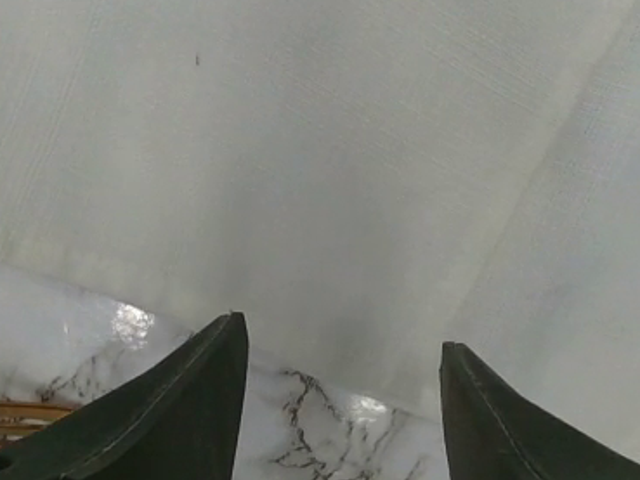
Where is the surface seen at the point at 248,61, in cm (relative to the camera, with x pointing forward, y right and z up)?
(16.4, -1.7, 4.2)

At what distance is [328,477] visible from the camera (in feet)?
0.646

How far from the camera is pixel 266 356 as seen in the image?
0.185 meters

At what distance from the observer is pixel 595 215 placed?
177 millimetres

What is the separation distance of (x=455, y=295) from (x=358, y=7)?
0.078m

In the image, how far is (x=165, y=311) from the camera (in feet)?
0.593

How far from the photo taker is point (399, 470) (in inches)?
7.76

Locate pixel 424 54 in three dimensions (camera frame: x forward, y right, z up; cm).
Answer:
(16.5, 2.5, 4.5)

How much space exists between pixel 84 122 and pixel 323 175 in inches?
2.30

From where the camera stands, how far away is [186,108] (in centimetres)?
16.7

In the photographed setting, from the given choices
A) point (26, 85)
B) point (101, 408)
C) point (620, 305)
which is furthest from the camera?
point (620, 305)

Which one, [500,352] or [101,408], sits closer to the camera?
[101,408]

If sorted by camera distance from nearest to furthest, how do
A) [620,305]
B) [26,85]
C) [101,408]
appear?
[101,408] → [26,85] → [620,305]

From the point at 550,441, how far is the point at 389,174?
3.83 inches

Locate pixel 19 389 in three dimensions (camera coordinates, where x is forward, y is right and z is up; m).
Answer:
(0.185, -0.080, -0.040)

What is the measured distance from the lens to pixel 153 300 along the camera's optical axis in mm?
180

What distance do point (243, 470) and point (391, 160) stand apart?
9.8 cm

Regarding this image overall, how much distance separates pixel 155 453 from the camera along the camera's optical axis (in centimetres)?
9.0

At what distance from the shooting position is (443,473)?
19.8 centimetres

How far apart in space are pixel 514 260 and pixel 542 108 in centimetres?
4.0

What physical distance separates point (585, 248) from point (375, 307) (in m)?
0.059

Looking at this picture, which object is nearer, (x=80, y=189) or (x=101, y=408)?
(x=101, y=408)
